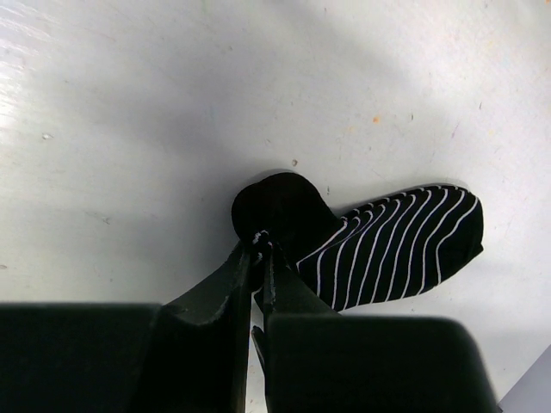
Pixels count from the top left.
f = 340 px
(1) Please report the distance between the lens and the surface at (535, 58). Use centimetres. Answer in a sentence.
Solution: The distance between the lens and the surface at (535, 58) is 18.0 cm.
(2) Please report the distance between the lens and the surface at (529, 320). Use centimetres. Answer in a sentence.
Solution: The distance between the lens and the surface at (529, 320) is 41.0 cm.
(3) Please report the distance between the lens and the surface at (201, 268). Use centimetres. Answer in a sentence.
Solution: The distance between the lens and the surface at (201, 268) is 14.9 cm.
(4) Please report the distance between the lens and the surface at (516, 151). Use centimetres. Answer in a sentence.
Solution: The distance between the lens and the surface at (516, 151) is 21.5 cm.
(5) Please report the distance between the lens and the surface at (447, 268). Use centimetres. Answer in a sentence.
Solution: The distance between the lens and the surface at (447, 268) is 22.6 cm.
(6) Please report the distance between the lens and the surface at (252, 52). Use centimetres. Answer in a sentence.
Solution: The distance between the lens and the surface at (252, 52) is 11.5 cm.
